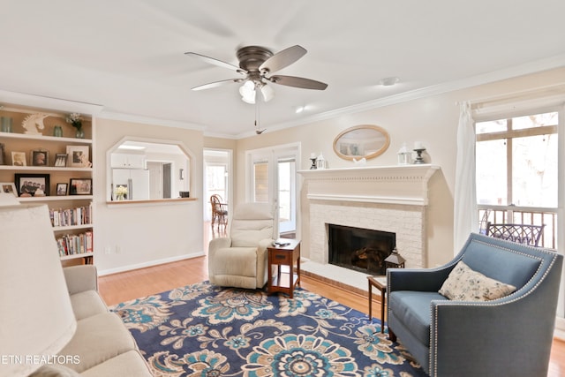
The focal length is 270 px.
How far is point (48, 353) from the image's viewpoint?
419 millimetres

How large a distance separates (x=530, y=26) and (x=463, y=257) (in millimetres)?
1768

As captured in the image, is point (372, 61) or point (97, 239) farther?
point (97, 239)

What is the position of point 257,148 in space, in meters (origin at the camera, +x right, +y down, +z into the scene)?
(-0.51, -0.80, 5.53)

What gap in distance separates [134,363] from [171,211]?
3640mm

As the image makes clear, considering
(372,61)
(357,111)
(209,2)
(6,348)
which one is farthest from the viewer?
(357,111)

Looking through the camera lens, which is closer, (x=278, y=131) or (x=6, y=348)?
(x=6, y=348)

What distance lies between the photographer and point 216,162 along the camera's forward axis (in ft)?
29.9

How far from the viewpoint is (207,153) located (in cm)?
847

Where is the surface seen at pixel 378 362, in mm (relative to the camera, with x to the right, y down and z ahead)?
(725, 1316, 2066)

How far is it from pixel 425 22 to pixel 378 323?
255 cm

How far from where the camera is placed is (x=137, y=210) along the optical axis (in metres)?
4.34

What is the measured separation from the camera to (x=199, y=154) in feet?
16.5

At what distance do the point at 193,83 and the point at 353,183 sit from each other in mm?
2402

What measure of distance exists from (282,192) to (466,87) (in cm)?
325

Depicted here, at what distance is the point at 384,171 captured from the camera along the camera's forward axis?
346 centimetres

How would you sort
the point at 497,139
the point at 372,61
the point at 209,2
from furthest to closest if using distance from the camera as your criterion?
the point at 497,139
the point at 372,61
the point at 209,2

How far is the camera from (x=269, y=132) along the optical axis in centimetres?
523

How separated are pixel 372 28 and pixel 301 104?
1.86m

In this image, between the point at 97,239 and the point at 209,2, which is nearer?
the point at 209,2

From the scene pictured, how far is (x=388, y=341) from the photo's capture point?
7.66 feet

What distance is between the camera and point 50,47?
2100 mm

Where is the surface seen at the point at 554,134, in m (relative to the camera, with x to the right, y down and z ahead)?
(2.53, -0.50, 2.54)
